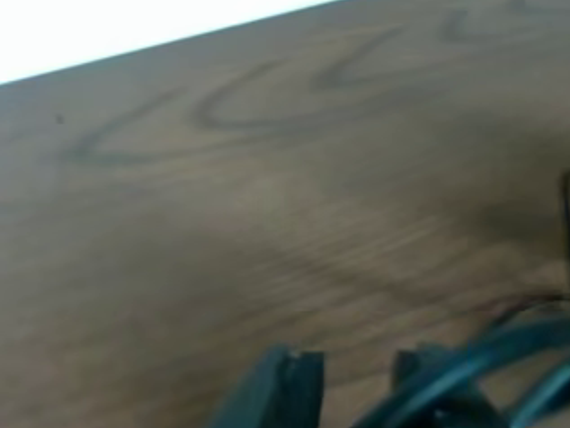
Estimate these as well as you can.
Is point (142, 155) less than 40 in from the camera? yep
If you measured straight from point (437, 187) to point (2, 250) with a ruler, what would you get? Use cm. about 28.4 cm
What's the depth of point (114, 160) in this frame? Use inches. about 16.9 in
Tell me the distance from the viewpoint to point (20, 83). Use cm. about 48.4 cm
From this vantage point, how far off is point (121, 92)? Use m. about 0.474 m
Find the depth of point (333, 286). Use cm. about 35.9 cm
